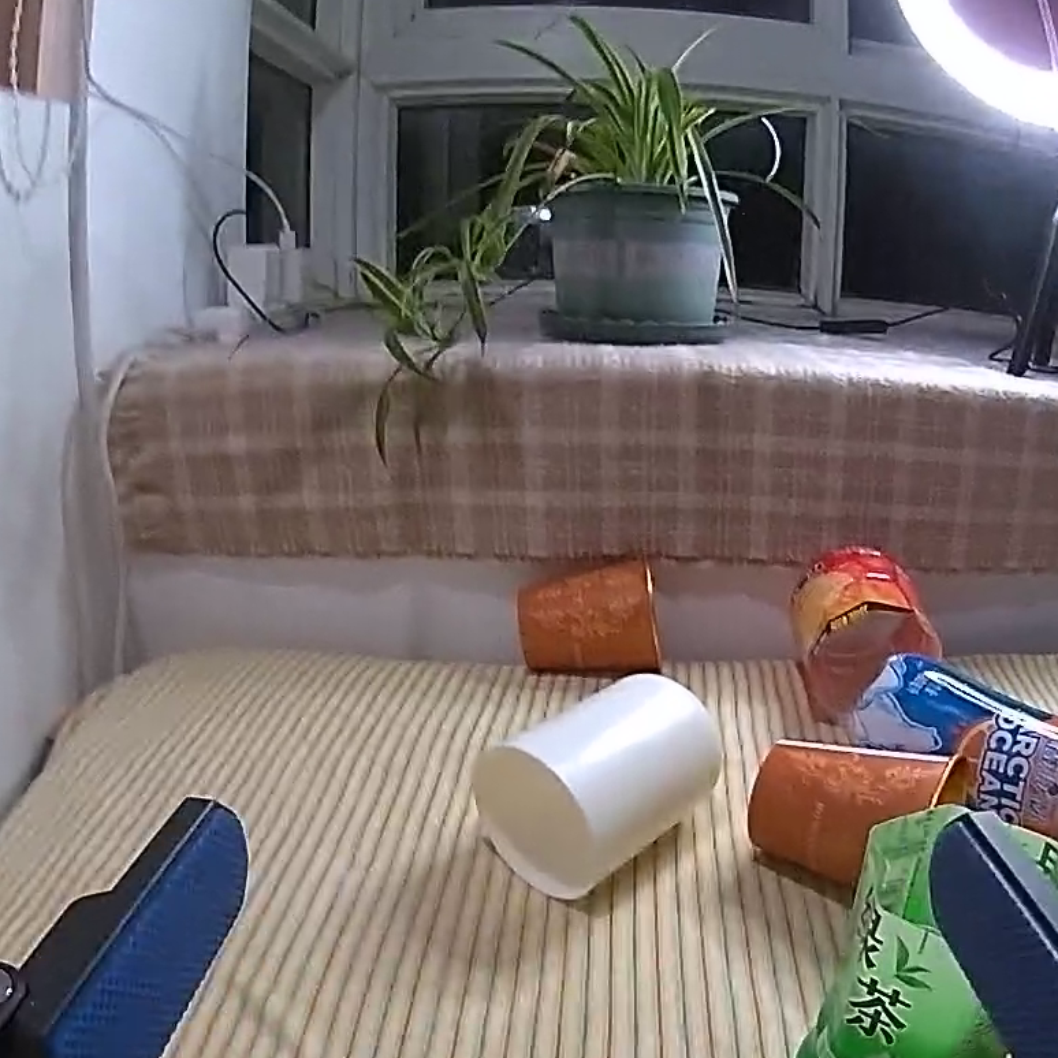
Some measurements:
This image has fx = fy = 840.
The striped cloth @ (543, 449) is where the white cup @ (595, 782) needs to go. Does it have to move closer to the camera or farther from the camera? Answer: Farther.
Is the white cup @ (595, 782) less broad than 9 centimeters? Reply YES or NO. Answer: YES.
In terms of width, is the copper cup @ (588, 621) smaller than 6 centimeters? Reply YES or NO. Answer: NO.
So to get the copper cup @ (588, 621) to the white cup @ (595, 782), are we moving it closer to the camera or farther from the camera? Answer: Closer.
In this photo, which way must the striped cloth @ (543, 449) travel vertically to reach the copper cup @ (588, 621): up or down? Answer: Down.
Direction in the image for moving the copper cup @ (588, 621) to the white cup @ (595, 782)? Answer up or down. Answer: Down.
